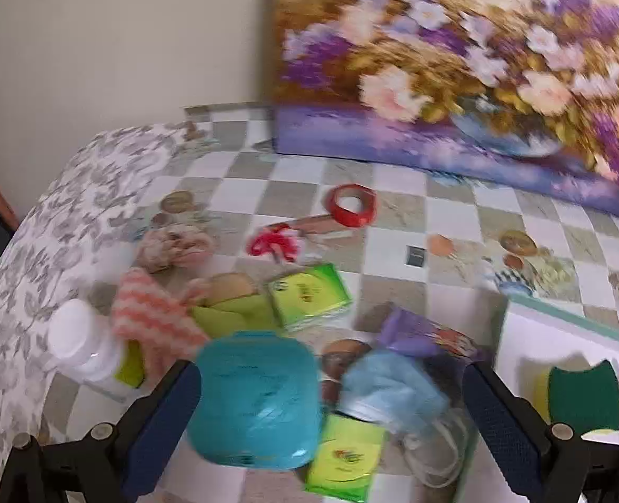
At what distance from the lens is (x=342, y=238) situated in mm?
345

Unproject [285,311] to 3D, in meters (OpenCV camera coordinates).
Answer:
(-0.021, 0.051, 0.271)

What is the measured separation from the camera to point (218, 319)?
0.848 ft

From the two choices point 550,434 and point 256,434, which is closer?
point 550,434

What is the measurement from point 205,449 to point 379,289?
8.37 inches

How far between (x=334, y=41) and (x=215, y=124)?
0.786 ft

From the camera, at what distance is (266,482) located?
20.6cm

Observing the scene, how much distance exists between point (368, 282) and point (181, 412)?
24.3cm

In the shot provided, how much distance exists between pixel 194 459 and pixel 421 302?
251mm

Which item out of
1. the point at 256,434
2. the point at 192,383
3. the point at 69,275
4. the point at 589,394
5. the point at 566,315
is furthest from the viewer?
the point at 69,275

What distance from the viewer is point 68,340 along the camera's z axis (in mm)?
181

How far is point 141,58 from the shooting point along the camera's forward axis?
0.46 metres

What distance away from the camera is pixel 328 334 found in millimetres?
280

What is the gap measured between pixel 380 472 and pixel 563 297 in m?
0.27

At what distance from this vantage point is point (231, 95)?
1.655 feet

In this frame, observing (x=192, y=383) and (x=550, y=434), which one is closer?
(x=550, y=434)

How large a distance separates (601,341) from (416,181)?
0.986 feet

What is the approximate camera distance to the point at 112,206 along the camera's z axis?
16.38 inches

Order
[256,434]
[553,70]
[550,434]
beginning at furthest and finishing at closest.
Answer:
[553,70] > [256,434] > [550,434]

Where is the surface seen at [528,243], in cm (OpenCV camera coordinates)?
(26.0, -1.3, 32.1)

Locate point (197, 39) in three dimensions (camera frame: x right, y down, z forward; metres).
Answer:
(-0.189, -0.353, 0.429)

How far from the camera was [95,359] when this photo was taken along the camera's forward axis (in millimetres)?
194
